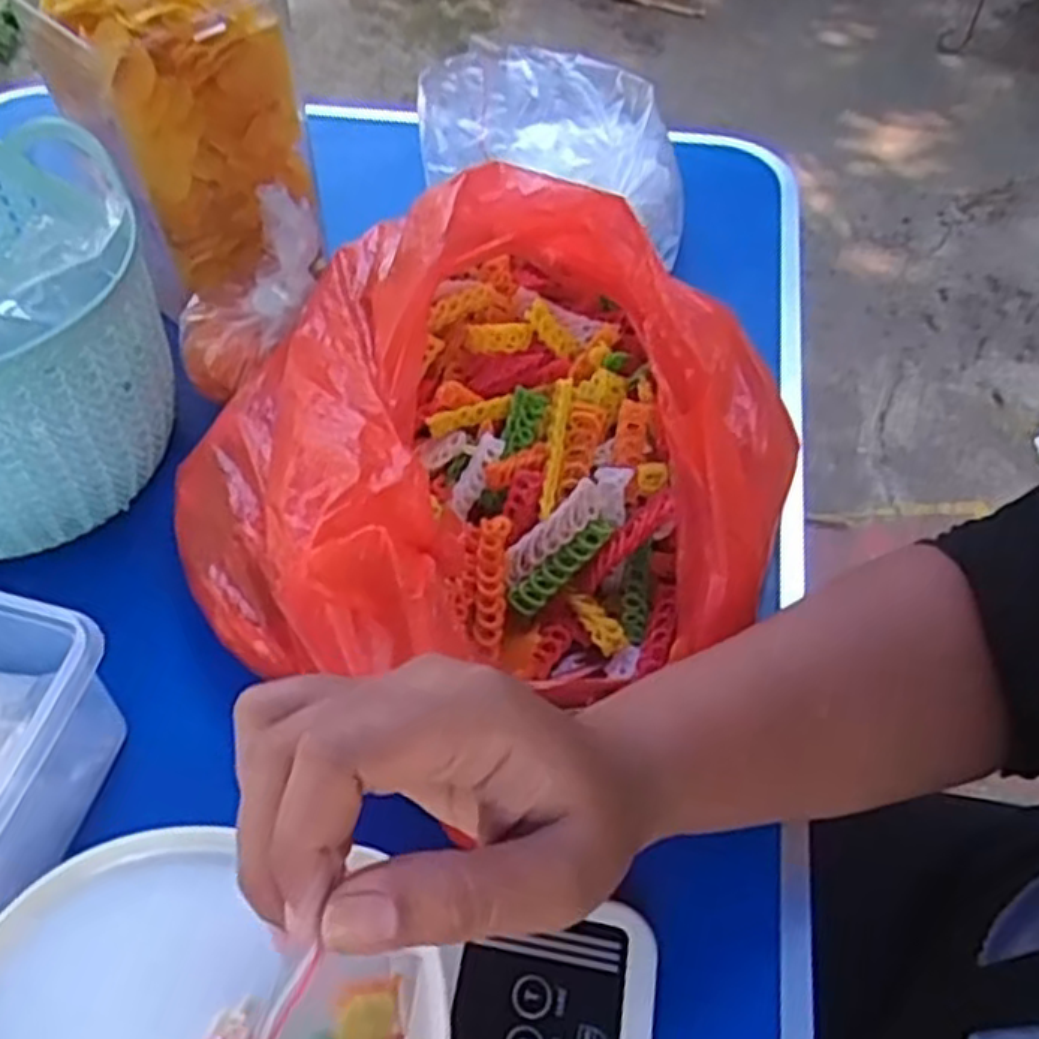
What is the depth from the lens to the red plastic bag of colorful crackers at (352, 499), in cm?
42.4
